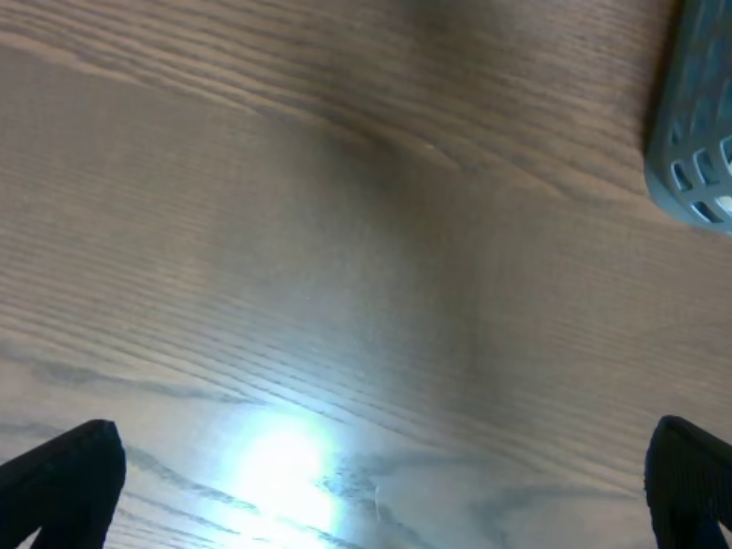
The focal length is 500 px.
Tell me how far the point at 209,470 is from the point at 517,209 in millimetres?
266

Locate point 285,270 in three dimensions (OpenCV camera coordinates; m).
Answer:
(-0.053, -0.002, 0.325)

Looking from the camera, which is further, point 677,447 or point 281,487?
point 281,487

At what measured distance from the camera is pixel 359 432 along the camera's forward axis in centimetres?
32.5

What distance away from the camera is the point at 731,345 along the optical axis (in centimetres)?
33.6

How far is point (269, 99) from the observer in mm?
328

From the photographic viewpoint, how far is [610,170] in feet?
1.102

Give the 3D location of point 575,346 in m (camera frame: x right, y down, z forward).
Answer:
(0.140, 0.048, 0.332)

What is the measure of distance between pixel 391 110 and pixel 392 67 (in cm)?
2.9

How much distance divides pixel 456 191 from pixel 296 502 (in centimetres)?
23.1

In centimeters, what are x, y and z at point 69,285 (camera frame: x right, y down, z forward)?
(-19.5, 0.8, 31.9)

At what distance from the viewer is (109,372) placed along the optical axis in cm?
31.9

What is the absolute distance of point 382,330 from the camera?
1.073ft

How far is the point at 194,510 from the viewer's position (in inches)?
12.59

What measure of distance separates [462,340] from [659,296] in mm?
137

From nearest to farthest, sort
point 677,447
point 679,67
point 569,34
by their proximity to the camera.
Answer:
point 677,447, point 679,67, point 569,34

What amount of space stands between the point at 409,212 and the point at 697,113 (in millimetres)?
169

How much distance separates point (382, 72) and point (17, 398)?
32.2cm

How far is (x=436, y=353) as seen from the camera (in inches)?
12.92

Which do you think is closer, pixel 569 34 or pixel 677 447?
pixel 677 447

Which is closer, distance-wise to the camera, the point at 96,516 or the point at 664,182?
the point at 96,516

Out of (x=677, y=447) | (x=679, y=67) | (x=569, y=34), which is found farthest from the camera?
(x=569, y=34)

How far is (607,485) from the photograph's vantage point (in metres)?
0.331
